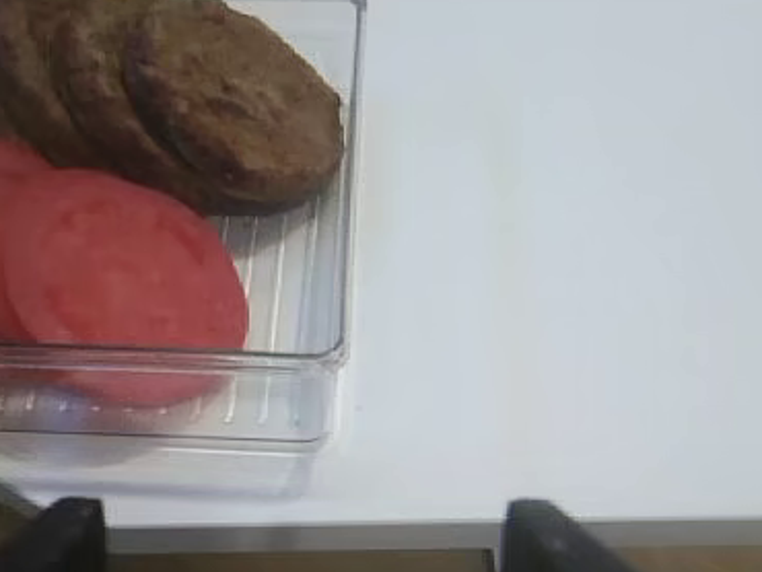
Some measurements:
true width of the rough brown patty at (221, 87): 0.09 m
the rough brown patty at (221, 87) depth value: 0.37 m
